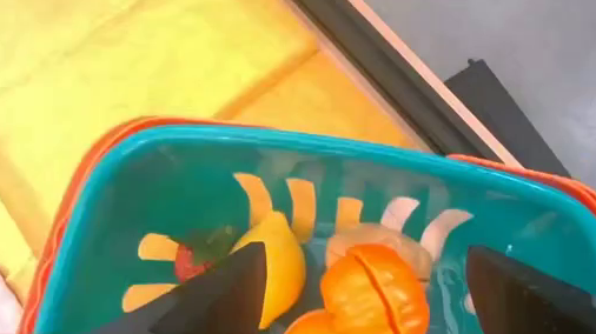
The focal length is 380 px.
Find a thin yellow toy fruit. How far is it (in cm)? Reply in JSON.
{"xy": [271, 232], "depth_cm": 20.3}
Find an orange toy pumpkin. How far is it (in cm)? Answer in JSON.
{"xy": [371, 287], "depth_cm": 15.7}
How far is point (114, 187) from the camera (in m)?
0.155
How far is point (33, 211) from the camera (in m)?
0.238
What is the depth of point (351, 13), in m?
0.236
